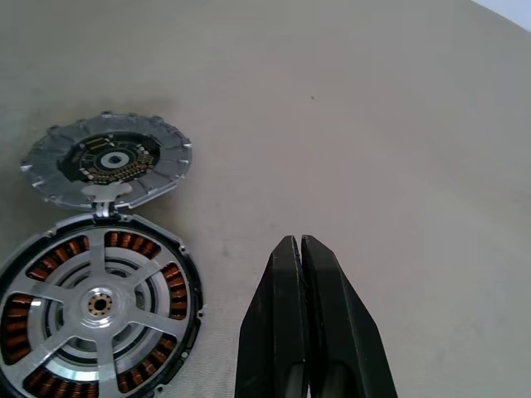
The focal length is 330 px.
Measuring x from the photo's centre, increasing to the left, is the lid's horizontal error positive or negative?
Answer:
Positive.
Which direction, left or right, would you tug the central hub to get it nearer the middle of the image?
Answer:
Right.
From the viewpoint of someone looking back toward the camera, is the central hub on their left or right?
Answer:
Right.
